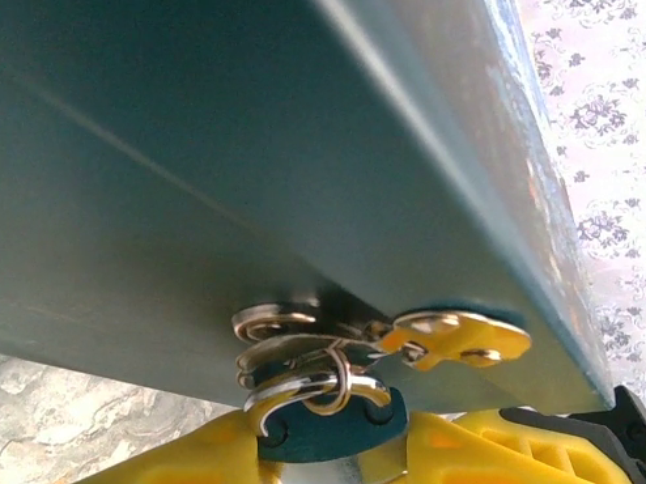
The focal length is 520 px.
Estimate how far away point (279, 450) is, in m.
0.08
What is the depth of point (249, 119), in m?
0.04
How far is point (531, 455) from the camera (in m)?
0.13
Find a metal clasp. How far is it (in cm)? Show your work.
Pixel: (451, 336)
Edges: (378, 343), (527, 334)
Size in pixels = √((527 - 378)² + (343 - 334)²) = 149 px
Actual size ≈ 2.0 cm
Distance = focal length × actual size / size in pixels = 520 × 2.0 / 149 = 7.0 cm
